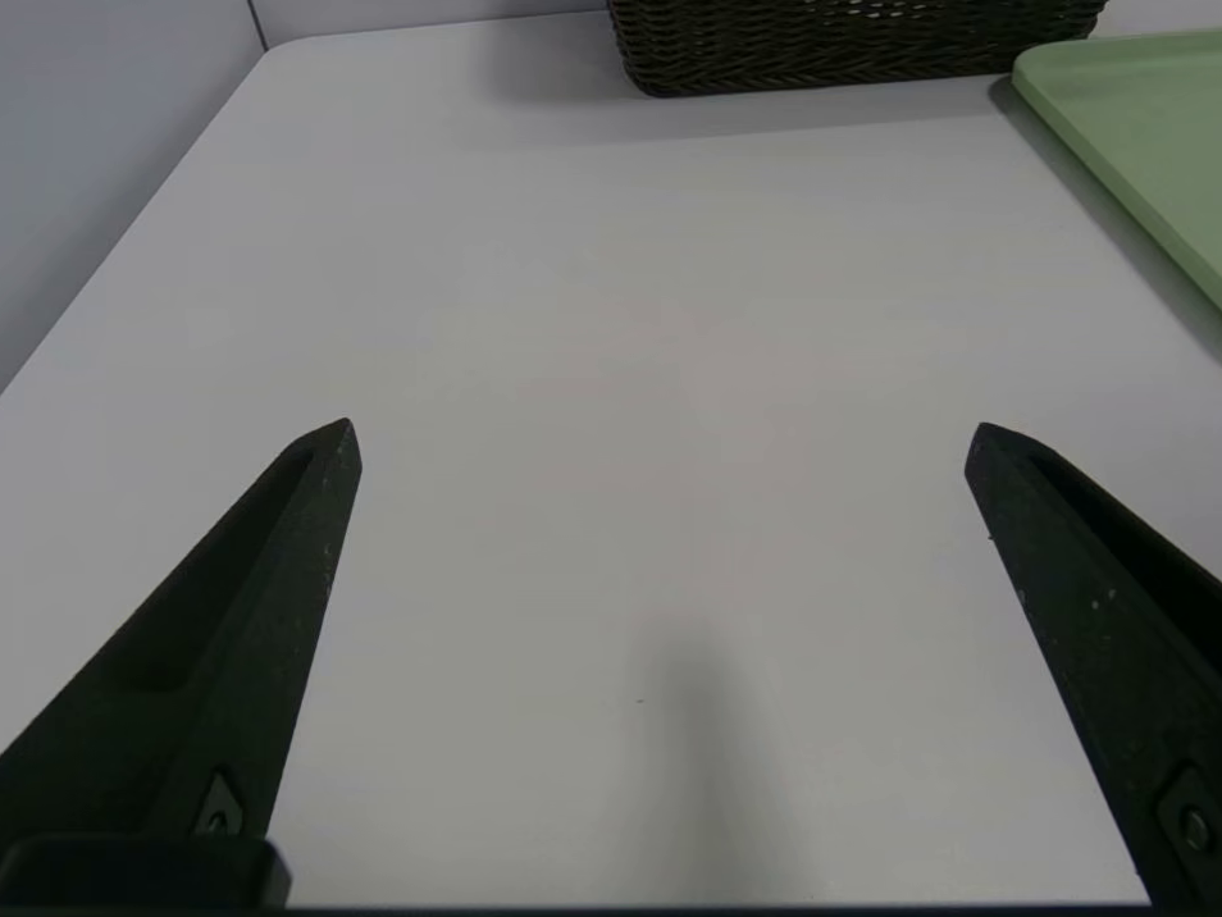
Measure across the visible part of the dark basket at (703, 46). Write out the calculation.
Actual size ≈ 20.8 cm
Edges: (620, 48), (1027, 48)
Size in the image = 1027 − 620 = 407 px
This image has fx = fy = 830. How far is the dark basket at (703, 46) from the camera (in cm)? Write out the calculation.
Depth = focal length × actual size ÷ size in the image = 830 × 20.8 ÷ 407 = 42.4 cm
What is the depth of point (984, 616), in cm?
20.3
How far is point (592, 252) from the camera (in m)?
0.340
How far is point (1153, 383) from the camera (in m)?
0.255
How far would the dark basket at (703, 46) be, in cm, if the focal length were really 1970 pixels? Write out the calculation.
Depth = focal length × actual size ÷ size in the image = 1970 × 20.8 ÷ 407 = 100.7 cm
